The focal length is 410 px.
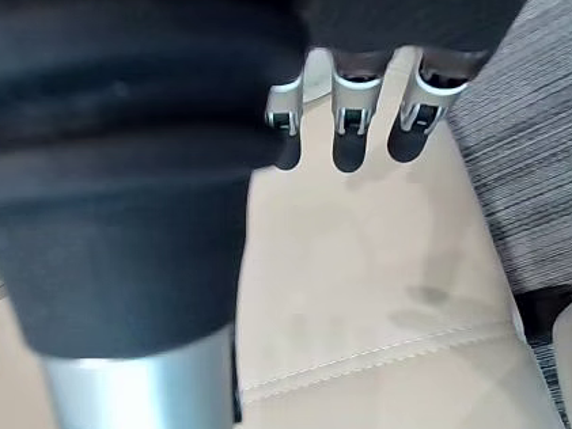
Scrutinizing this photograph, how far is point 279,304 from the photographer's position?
283 millimetres

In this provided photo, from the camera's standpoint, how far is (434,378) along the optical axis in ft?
0.73

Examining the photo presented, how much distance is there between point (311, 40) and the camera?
0.07m

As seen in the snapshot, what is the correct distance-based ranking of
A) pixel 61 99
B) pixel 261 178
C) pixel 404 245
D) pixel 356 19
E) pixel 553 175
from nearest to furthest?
pixel 61 99
pixel 356 19
pixel 404 245
pixel 261 178
pixel 553 175

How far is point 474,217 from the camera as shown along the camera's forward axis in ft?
0.89

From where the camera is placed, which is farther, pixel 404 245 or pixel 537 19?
pixel 537 19

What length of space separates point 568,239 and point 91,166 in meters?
0.64

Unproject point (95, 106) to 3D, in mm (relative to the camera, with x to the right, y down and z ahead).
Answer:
(-20, -11, 45)

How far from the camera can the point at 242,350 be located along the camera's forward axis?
288 mm

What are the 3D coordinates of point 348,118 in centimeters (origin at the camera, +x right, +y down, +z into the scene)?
(2.2, -3.4, 15.2)

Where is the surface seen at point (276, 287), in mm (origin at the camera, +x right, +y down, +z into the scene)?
(-7, 52, 288)

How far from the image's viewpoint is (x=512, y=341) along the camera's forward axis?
0.23 metres

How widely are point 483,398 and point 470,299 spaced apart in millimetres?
56

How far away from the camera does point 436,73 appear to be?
128 millimetres

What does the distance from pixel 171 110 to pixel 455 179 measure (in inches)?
10.61

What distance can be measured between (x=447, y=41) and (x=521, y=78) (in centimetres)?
64.4

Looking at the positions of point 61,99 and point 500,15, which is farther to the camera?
point 500,15

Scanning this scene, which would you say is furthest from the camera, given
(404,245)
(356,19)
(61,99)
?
(404,245)

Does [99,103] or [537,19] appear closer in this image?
[99,103]

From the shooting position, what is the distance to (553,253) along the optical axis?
543mm

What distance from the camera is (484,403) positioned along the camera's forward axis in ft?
0.70

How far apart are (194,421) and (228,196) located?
3.2 centimetres

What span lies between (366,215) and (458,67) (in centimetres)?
16.4
